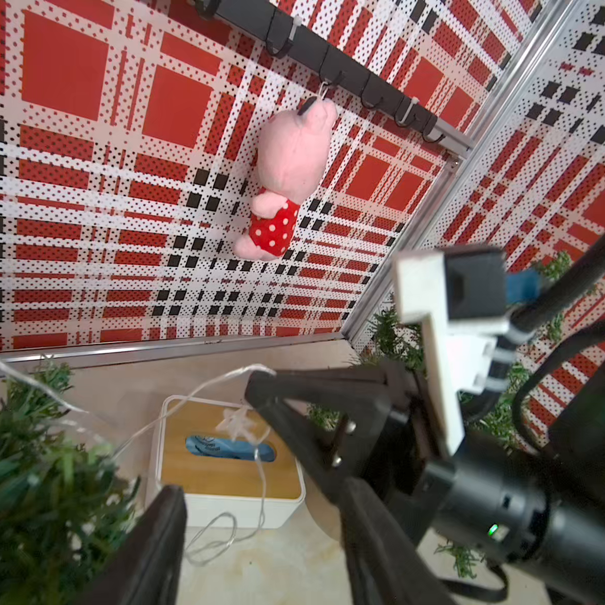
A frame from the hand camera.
Estimate how far the tissue box located at (x=223, y=474) sits to the left or right of the gripper tips. Report lengths in millimeters.
Answer: 44 millimetres left
How far is it, along the gripper's heading, from the fingertips to the tissue box located at (x=223, y=474)? Report lengths in millimeters.
Answer: approx. 208 millimetres
